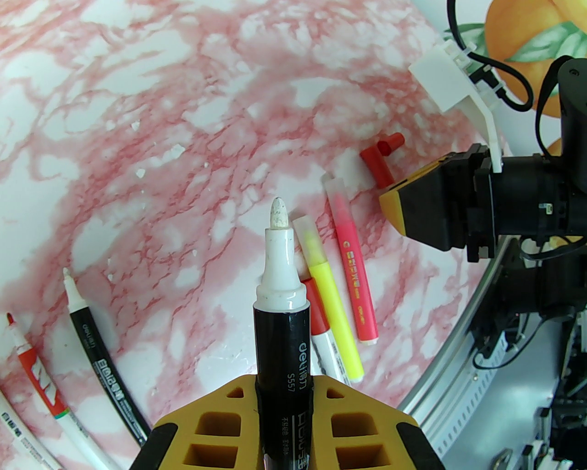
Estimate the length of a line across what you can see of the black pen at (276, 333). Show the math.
Real span ≈ 1.3 cm
Opposite edges: (255, 334), (309, 333)
Apparent span = √((309 - 255)² + (334 - 333)²) = 54 px
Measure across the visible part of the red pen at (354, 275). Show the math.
Real span ≈ 13.1 cm
Opposite edges: (334, 179), (370, 344)
Apparent span = √((370 - 334)² + (344 - 179)²) = 169 px
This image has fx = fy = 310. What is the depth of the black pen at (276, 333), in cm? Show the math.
Depth = focal length · real span / apparent span = 310 · 1.3 / 54 = 7.5 cm
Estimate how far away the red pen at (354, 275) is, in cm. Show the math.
Depth = focal length · real span / apparent span = 310 · 13.1 / 169 = 24.0 cm
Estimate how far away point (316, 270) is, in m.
0.217
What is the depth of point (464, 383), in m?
0.290
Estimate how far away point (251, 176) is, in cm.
22.0
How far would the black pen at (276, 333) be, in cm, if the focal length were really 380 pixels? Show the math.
Depth = focal length · real span / apparent span = 380 · 1.3 / 54 = 9.1 cm
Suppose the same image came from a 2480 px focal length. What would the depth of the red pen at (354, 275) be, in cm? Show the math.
Depth = focal length · real span / apparent span = 2480 · 13.1 / 169 = 192.2 cm
